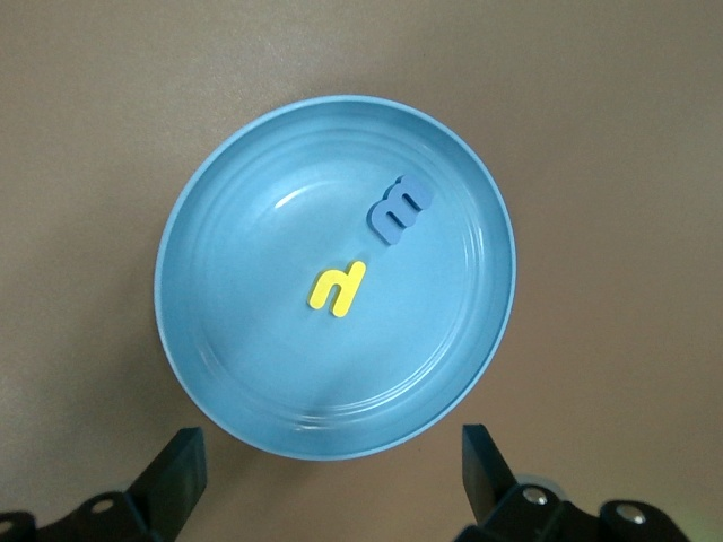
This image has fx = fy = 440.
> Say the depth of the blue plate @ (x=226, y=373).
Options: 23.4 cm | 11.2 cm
23.4 cm
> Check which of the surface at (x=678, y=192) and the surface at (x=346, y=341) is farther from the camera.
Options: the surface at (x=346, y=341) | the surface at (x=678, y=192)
the surface at (x=678, y=192)
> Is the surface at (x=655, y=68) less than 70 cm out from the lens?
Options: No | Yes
Yes
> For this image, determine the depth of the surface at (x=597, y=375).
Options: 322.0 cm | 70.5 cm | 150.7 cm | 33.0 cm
33.0 cm
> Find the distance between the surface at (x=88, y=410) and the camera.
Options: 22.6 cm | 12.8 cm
22.6 cm
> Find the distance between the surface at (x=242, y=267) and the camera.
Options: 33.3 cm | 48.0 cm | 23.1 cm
23.1 cm
